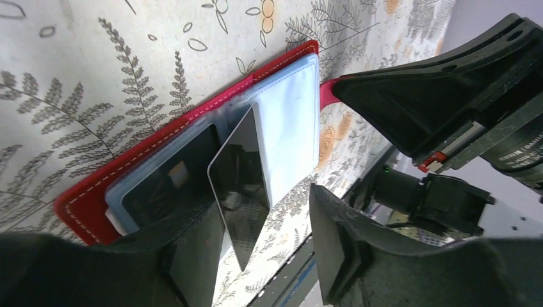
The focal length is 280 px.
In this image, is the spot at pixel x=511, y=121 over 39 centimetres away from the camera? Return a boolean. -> False
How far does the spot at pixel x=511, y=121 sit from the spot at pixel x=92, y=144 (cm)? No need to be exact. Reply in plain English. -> Just about 21 centimetres.
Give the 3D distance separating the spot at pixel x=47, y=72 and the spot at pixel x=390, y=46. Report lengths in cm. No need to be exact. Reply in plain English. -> My estimate is 33 centimetres.
